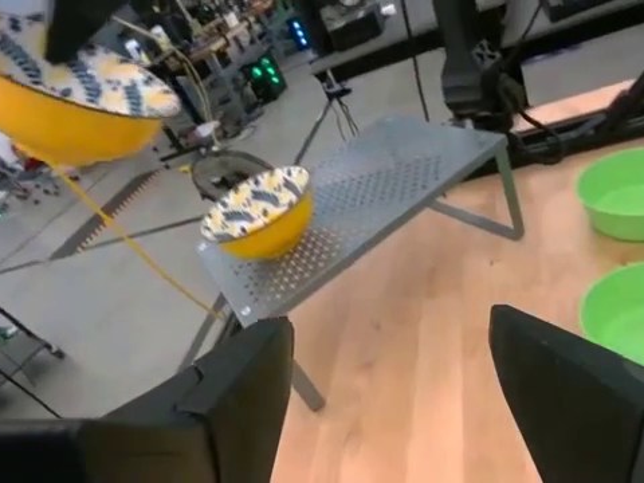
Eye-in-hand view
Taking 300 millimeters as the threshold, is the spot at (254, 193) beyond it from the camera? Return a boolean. True
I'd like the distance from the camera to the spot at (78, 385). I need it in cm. The depth is 220.5 centimeters.
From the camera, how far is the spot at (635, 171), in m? Its depth is about 0.472 meters.
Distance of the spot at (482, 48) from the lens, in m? That's 0.539 meters.
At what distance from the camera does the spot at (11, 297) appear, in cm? Somewhere near 346.3 centimeters.
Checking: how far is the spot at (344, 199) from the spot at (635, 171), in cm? Just about 33.5 centimeters.
